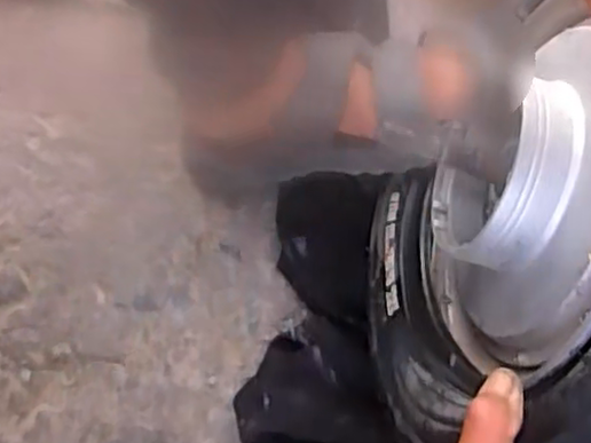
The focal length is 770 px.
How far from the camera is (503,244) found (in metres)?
0.434

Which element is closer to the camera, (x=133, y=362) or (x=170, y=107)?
(x=133, y=362)

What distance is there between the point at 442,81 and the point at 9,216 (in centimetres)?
41.2

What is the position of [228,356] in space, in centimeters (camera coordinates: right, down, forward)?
(-5.2, 10.8, 64.8)

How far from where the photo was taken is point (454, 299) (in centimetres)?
55.8

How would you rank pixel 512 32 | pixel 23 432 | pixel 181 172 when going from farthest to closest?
1. pixel 181 172
2. pixel 23 432
3. pixel 512 32

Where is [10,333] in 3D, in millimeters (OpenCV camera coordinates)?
(-233, 90, 680)

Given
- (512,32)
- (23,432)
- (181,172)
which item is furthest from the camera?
(181,172)

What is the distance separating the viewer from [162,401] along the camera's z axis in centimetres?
64.5

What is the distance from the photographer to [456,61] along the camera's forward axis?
585mm

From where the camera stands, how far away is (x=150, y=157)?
737mm

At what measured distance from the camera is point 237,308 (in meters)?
0.662

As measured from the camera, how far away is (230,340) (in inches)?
25.69

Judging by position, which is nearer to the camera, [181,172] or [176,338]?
[176,338]

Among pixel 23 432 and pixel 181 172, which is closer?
pixel 23 432

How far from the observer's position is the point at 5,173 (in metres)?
0.746

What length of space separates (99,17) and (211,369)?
34.9cm

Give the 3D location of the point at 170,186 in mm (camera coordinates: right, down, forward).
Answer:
(-114, -34, 727)

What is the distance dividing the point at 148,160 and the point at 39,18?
0.584ft

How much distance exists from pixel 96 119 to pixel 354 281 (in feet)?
0.984

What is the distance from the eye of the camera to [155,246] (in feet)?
2.321

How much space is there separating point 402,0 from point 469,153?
308 mm

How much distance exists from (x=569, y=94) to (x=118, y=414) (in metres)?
0.434
